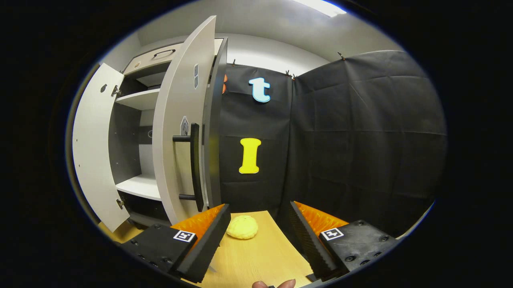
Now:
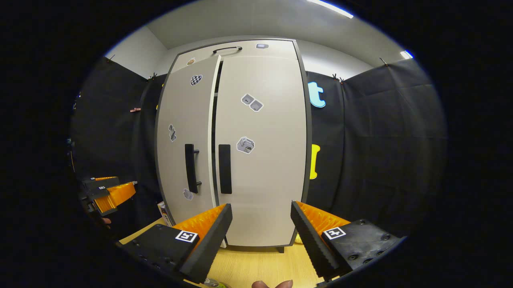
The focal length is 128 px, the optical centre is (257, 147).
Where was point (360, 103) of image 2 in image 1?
[307, 98]
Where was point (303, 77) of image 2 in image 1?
[215, 70]
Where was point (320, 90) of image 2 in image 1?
[267, 86]
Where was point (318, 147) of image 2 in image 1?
[258, 140]
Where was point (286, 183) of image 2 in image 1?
hidden
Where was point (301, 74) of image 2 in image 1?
[215, 68]
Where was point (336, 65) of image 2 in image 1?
[291, 61]
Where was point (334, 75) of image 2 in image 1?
[287, 71]
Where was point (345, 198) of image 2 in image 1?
[293, 193]
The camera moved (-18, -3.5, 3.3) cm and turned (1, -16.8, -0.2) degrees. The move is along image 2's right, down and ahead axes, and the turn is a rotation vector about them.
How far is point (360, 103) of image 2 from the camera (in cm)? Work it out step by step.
In image 1: (307, 98)
Lens distortion: too large to triangulate
Estimated depth ≈ 78.1 cm
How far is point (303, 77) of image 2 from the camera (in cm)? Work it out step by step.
In image 1: (215, 70)
Lens distortion: too large to triangulate
Estimated depth ≈ 32.6 cm
